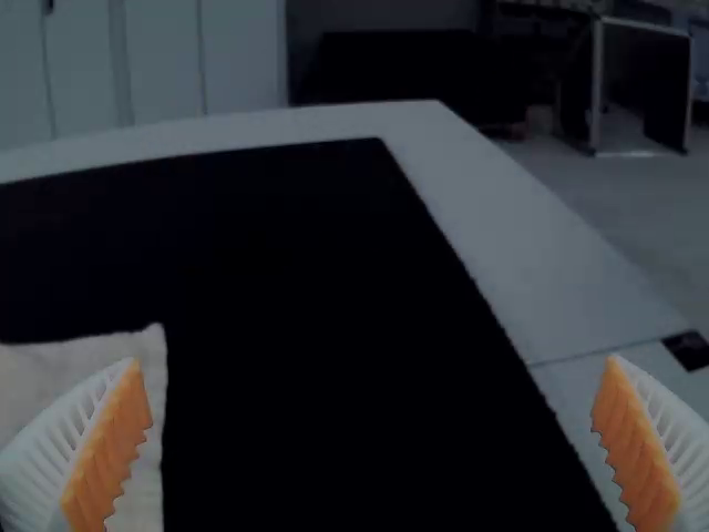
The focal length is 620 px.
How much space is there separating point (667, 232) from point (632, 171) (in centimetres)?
84.6

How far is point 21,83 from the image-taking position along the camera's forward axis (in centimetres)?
301.7

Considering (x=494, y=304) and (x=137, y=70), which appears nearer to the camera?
(x=494, y=304)

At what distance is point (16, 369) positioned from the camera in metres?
0.399

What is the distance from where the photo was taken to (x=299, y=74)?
391.8cm

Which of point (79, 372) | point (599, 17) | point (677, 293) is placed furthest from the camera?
point (599, 17)

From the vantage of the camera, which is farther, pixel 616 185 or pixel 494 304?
pixel 616 185

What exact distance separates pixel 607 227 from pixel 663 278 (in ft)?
1.509

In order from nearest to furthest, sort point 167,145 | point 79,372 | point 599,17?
1. point 79,372
2. point 167,145
3. point 599,17

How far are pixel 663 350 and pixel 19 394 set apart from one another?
0.518m

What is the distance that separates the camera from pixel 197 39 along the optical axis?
316.8 centimetres

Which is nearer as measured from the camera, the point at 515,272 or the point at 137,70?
the point at 515,272

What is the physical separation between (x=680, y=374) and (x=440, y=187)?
418mm

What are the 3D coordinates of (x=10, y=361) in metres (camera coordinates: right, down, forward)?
(-0.280, 0.067, 0.405)

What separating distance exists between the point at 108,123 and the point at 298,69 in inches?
52.80

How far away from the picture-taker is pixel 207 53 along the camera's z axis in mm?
3231

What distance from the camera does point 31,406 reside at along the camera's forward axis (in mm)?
374

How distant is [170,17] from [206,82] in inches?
19.03

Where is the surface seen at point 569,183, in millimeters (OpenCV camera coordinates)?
(1077, -488, 2997)

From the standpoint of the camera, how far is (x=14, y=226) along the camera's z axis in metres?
0.651

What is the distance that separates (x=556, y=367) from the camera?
0.450m

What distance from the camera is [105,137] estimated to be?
1.015m

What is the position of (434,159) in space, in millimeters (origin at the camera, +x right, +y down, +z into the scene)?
(103, -169, 861)
